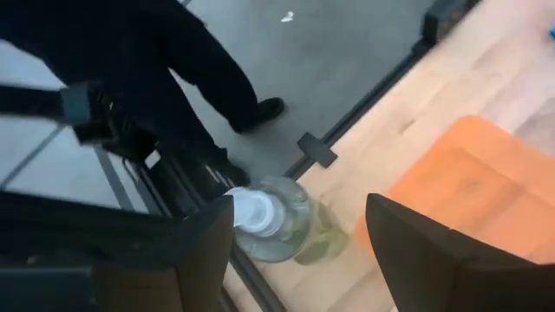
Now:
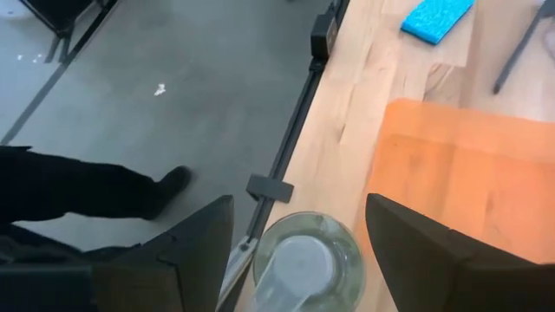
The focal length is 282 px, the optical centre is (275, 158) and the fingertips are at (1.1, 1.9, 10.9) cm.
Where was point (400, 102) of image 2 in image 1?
[474, 121]
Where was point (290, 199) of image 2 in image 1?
[328, 166]
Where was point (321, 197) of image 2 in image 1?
[355, 176]
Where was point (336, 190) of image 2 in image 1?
[372, 176]
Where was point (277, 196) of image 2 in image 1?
[319, 159]
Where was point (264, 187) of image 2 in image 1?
[312, 147]
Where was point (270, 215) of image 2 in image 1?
[308, 171]
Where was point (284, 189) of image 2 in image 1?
[327, 155]
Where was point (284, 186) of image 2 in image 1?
[328, 153]
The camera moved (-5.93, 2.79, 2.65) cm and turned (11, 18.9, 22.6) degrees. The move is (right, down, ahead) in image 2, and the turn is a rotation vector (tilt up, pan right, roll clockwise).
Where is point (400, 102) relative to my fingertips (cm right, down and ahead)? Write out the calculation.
Match in image 1: (474, 121)
Lens distortion: small
Corrected for the turn = (474, 121) rotated by (-11, -18.9, -22.6) degrees = (342, 131)
Disparity in x = 342 − 400 = -58 px
Pixels from centre = 342 − 275 = 67 px
Depth = (focal length × move right − pixels from centre × move ahead) / disparity = (282 × (-5.93) − 67 × 2.65) / (-58) = (-1672.26 − 177.55) / (-58) = -1849.81 / (-58) = 31.9 cm
Right of the camera ≈ 14.3 cm
Down from the camera ≈ -6.4 cm
From the fingertips = (right, down, depth) − fingertips = (14.3, -6.4, 31.9) − (1.1, 1.9, 10.9) = (13.2, -8.3, 21.0) cm
Between the fingers? no
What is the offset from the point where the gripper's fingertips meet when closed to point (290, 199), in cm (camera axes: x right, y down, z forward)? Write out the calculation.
Match in image 1: (328, 166)
Lens distortion: small
Corrected for the turn = (328, 166) rotated by (-11, -18.9, -22.6) degrees = (246, 217)
Disparity in x = 246 − 290 = -44 px
Pixels from centre = 246 − 275 = -29 px
Depth = (focal length × move right − pixels from centre × move ahead) / disparity = (282 × (-5.93) − (-29) × 2.65) / (-44) = (-1672.26 − (-76.85)) / (-44) = -1595.41 / (-44) = 36.3 cm
Right of the camera = (x − centre x) × depth / focal length = (290 − 275) × 36.3 / 282 = 1.9 cm
Down from the camera = (y − centre y) × depth / focal length = (199 − 158) × 36.3 / 282 = 5.3 cm
From the fingertips = (right, down, depth) − fingertips = (1.9, 5.3, 36.3) − (1.1, 1.9, 10.9) = (0.8, 3.4, 25.4) cm
Between the fingers? no
